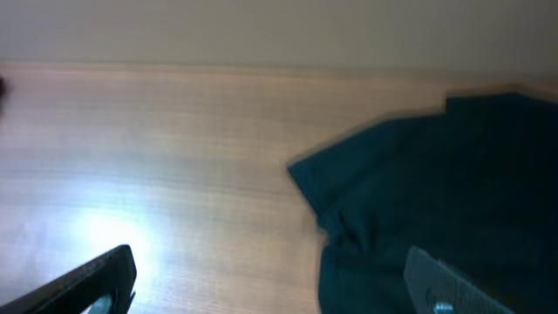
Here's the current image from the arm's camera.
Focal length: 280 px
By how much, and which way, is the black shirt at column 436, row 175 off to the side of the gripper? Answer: Right: 8.0 in.
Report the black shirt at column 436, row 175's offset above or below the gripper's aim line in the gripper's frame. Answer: Down: 4.0 in.
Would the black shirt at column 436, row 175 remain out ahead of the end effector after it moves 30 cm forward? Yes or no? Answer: No.
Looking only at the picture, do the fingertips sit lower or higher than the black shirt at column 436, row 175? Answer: Lower.
